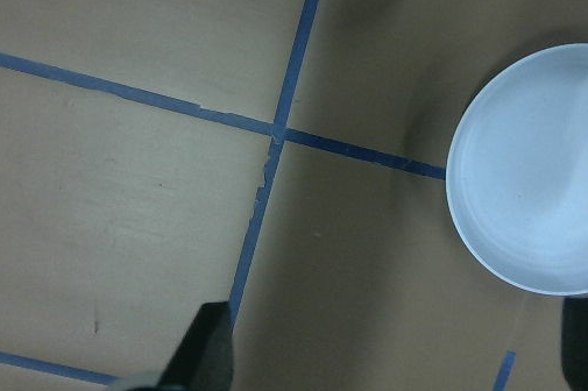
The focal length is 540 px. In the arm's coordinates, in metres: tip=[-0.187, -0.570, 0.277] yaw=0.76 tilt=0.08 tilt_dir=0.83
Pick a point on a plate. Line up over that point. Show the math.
Plate: at (576, 135)
Where the gripper would land: (343, 152)
Error right in the image ≈ 0.189 m
Error up in the image ≈ 0.009 m
Image right, in the arm's axes = (cos(yaw), sin(yaw)) = (cos(0.76), sin(0.76)) = (0.725, 0.689)
Image up, in the arm's axes = (-sin(yaw), cos(yaw)) = (-0.689, 0.725)
Move = error right · image right + error up · image up = 0.189 · (0.725, 0.689) + 0.009 · (-0.689, 0.725) = (0.131, 0.137) m
Target = tip + move = (-0.187, -0.570) + (0.131, 0.137) = (-0.056, -0.433) m
Length of the move = √(0.131² + 0.137²) = 0.190 m
Already lined up (within 0.02 m)? 0.190 ≥ 0.02, so no
